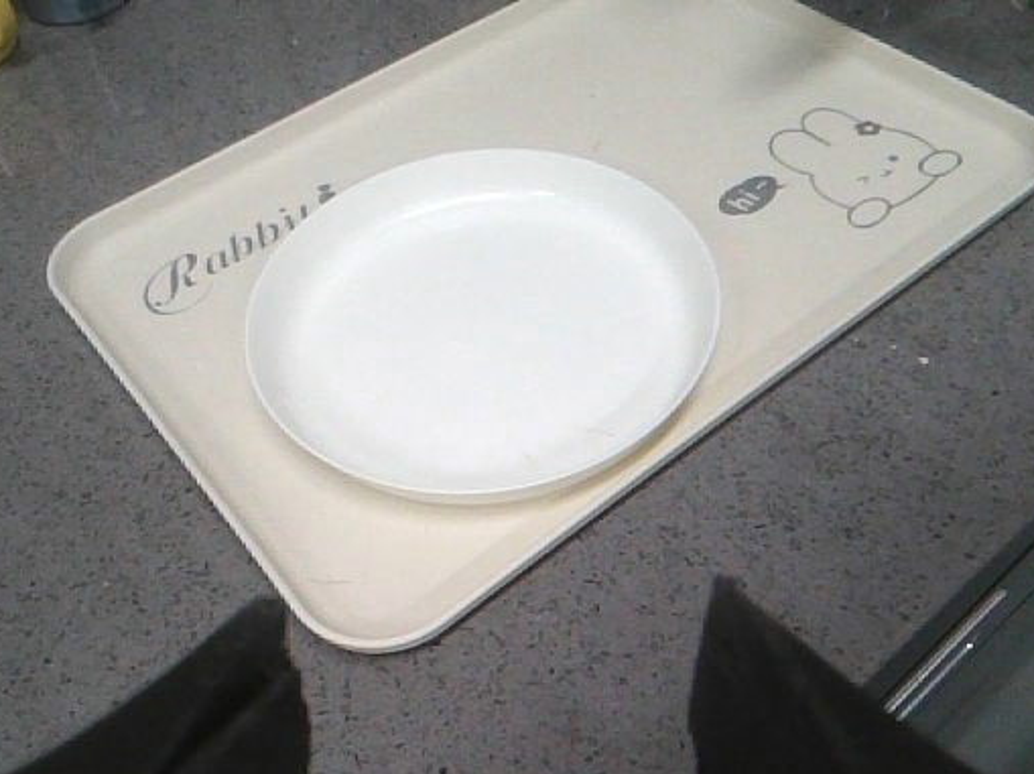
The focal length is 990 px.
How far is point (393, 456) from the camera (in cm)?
36.1
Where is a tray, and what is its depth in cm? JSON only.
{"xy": [833, 163], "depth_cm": 44.2}
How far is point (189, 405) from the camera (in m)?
0.391
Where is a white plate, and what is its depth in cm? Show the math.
Pixel: (486, 319)
Opposite edges: (248, 326), (718, 326)
Span in pixels = 718 − 248 = 470 px
Actual span ≈ 18.1 cm
Distance = focal length × actual span / span in pixels = 990 × 18.1 / 470 = 38.1 cm
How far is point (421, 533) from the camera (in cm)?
34.5
